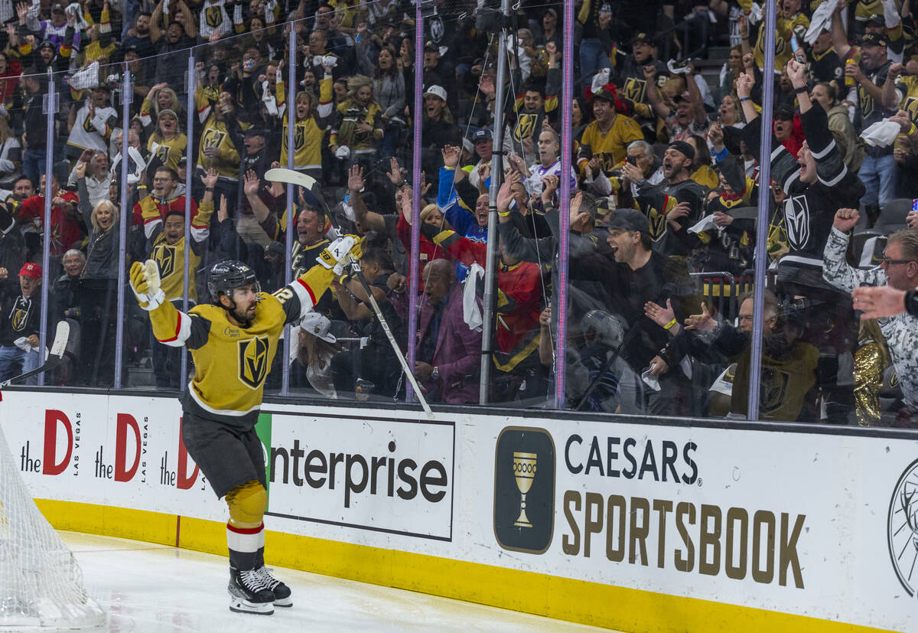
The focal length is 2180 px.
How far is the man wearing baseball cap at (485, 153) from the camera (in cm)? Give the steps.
Edges: (482, 128), (478, 189)
Actual size ≈ 27.2 cm
Size in pixels = √((482 − 478)² + (189 − 128)²) = 61 px
Distance = focal length × actual size ÷ size in pixels = 2180 × 27.2 ÷ 61 = 972.1 cm
